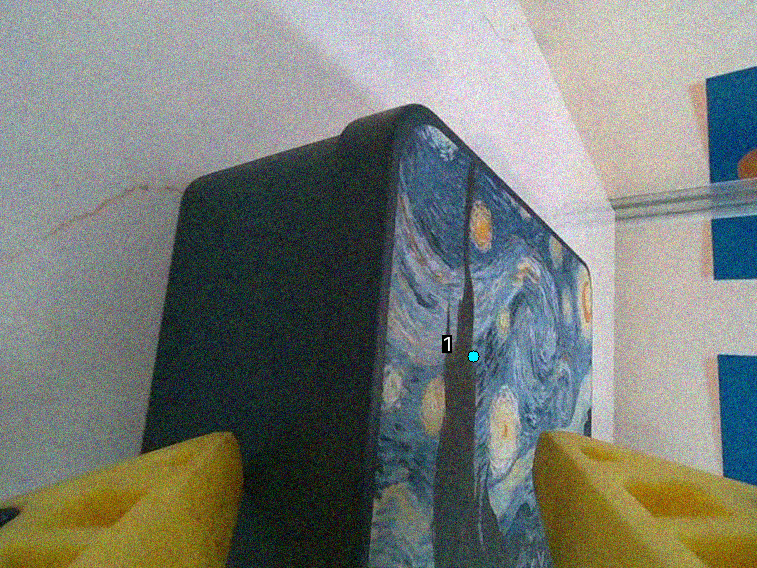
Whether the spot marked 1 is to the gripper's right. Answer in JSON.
{"result": true}
